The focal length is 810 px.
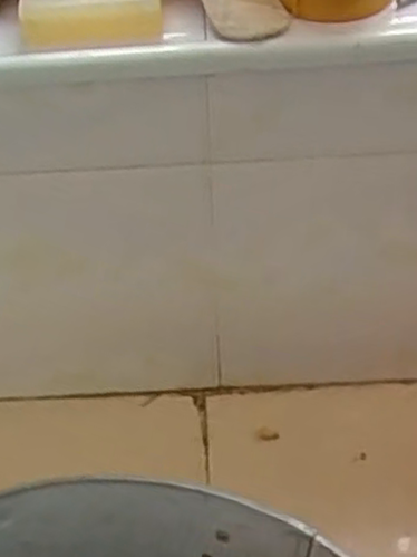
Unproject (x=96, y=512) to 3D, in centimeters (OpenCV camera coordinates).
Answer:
(-8.0, 16.5, 58.0)

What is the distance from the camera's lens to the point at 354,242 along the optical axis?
67.8cm

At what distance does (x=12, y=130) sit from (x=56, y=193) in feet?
0.218

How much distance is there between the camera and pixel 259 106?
1.881 feet

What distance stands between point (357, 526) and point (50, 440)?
0.283 metres

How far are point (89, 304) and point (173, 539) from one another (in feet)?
0.725

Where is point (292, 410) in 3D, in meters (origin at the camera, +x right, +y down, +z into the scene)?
(0.079, 0.125, 0.785)

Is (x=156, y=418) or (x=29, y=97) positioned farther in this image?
(x=156, y=418)

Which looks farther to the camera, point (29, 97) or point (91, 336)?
point (91, 336)

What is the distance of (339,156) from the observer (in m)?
0.612

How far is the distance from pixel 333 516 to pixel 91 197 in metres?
0.345

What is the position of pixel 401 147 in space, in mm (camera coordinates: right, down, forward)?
(143, -97, 608)

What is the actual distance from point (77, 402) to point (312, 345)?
0.759ft

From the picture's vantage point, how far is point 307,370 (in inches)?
30.87

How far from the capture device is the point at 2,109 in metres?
0.557

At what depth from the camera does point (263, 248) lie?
2.206 ft

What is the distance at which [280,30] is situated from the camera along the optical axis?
21.44 inches

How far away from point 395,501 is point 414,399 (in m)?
0.108

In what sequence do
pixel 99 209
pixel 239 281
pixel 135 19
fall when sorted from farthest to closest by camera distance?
pixel 239 281 → pixel 99 209 → pixel 135 19

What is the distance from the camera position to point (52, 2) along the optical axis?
0.545 m

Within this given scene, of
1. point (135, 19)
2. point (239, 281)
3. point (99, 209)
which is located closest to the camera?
point (135, 19)

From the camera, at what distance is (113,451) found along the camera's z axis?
0.755 metres

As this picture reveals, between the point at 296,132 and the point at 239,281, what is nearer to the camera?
the point at 296,132
